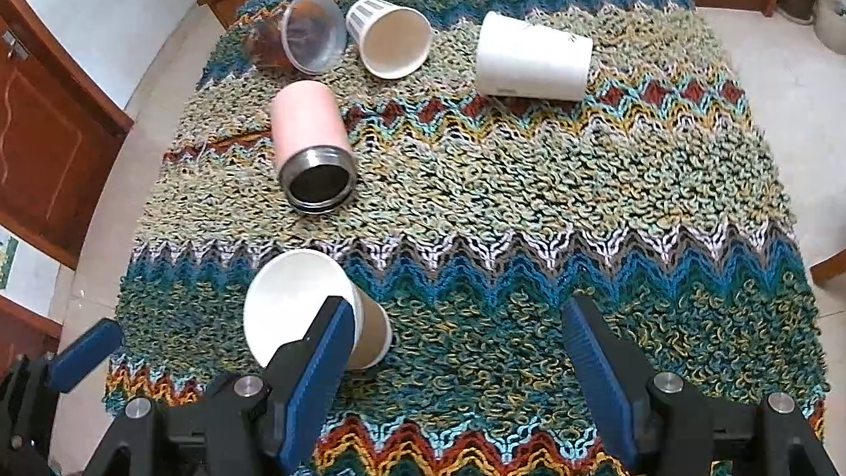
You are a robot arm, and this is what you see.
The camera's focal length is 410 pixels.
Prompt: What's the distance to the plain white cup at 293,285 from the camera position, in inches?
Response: 8.5 in from the camera.

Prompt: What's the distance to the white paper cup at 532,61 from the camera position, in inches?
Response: 11.6 in from the camera.

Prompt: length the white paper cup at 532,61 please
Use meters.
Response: Around 0.086 m long.

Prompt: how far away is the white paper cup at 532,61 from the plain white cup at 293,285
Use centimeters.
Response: Around 22.8 cm, point to point.

